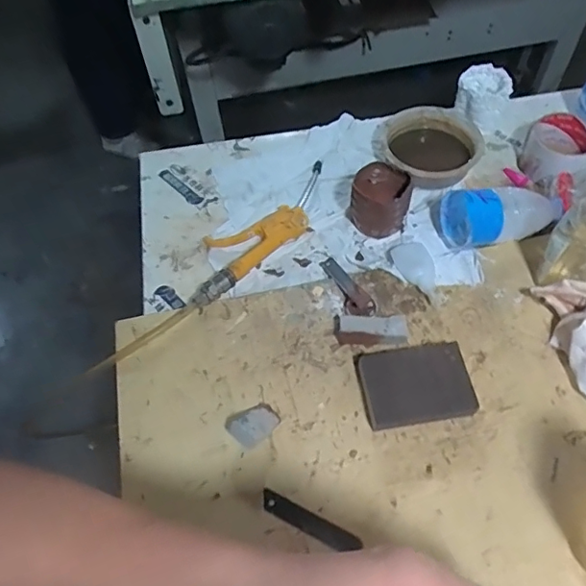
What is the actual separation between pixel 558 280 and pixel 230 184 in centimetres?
40.8

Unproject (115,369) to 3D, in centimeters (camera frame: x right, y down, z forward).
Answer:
(-18.4, 7.9, 55.9)

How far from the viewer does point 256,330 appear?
0.579m

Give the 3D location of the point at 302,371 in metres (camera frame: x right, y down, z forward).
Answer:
(0.009, 0.080, 0.552)

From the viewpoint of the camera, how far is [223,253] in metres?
0.650

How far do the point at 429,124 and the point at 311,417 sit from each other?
1.427 feet

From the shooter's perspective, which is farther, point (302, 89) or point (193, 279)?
point (302, 89)

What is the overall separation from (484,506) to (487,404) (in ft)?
0.313

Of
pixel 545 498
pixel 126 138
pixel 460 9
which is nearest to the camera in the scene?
pixel 545 498

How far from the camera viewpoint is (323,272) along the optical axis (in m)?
0.627

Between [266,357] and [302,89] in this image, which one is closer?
[266,357]

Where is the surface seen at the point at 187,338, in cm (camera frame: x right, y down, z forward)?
(-11.2, 4.9, 57.4)

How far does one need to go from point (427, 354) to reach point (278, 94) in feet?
4.321

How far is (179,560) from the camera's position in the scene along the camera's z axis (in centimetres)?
26.6

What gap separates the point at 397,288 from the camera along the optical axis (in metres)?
0.602

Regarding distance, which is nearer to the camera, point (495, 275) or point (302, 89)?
point (495, 275)

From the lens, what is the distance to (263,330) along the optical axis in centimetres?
57.8

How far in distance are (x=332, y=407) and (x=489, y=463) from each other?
0.498ft

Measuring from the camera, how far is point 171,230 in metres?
0.678

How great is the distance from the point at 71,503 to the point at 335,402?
0.278 m

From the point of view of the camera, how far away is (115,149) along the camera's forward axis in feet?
6.282

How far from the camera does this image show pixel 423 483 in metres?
0.488

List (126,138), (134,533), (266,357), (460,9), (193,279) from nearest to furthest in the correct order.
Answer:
(134,533), (266,357), (193,279), (460,9), (126,138)
